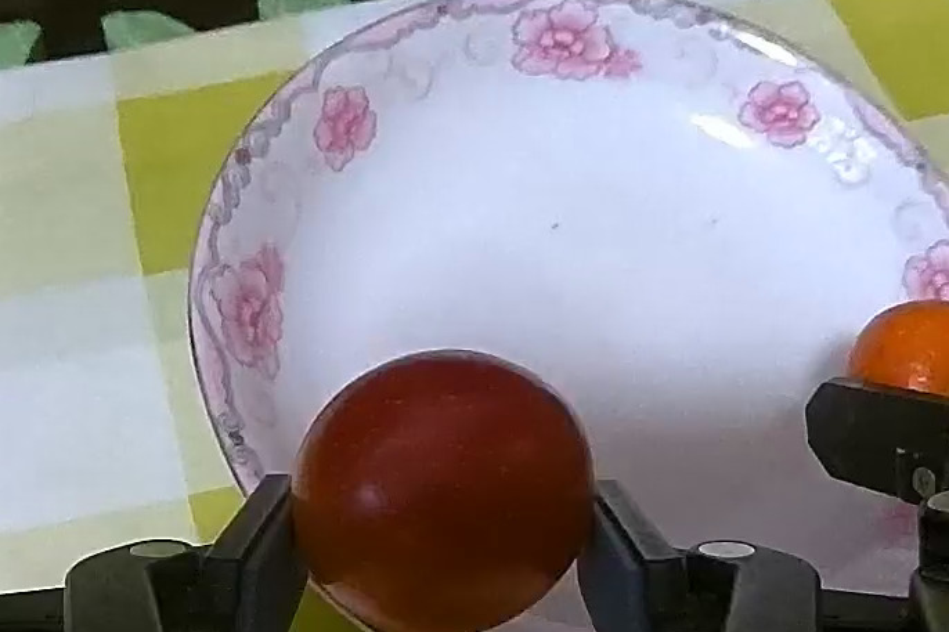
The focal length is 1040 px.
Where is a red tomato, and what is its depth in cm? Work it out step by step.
Location: (441, 481)
Edge pixels: (356, 607), (529, 376)
Apparent size = √((529 − 356)² + (607 − 376)²) = 289 px
Actual size ≈ 3.8 cm
Distance from the camera = focal length × actual size ÷ apparent size = 1040 × 3.8 ÷ 289 = 13.7 cm
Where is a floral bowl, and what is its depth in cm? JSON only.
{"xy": [603, 188], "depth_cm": 25.7}
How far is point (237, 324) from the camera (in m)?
0.203
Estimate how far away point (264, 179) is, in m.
0.223
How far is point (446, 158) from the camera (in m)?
0.253
